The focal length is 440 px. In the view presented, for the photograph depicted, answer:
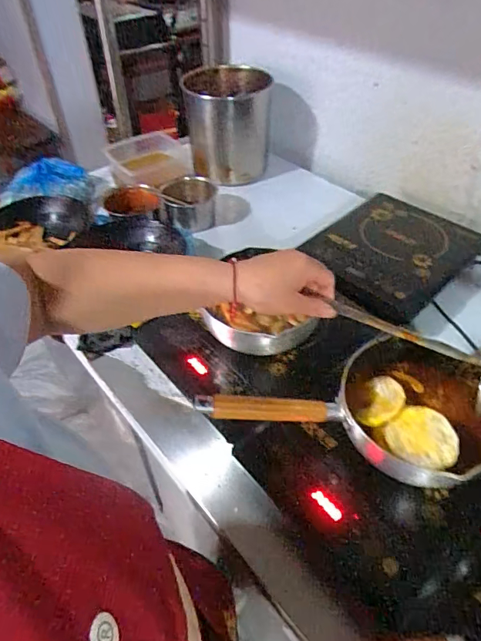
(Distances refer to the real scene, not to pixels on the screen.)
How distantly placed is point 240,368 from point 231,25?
1785 mm

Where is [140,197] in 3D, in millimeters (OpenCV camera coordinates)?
(-251, -309, 1098)

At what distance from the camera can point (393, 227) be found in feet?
3.12

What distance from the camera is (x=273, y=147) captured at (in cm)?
153.8

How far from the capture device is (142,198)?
109.5 cm

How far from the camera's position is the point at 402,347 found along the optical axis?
0.60m

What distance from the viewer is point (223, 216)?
1.13m

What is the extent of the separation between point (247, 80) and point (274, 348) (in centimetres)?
113.4

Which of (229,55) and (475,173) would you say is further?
(229,55)

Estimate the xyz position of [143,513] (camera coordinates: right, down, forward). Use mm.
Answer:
(-69, 138, 311)

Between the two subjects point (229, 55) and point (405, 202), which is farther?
point (229, 55)

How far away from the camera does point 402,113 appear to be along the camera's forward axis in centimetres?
114.6

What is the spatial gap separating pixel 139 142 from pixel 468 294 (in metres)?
0.99

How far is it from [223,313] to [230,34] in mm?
1752

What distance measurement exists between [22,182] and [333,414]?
981 millimetres

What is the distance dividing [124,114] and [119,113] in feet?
0.14

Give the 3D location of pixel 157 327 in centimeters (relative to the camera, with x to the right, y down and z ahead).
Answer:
(-14.2, 1.3, 74.8)

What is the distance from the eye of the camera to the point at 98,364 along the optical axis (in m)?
0.77

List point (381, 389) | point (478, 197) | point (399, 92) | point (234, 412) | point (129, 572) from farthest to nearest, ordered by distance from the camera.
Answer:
point (399, 92), point (478, 197), point (381, 389), point (234, 412), point (129, 572)

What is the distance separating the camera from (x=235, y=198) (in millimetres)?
1204

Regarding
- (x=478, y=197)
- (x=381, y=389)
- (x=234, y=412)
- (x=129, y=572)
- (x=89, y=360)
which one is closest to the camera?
(x=129, y=572)

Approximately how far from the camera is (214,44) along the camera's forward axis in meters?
2.20

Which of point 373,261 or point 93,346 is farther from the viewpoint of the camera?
point 373,261
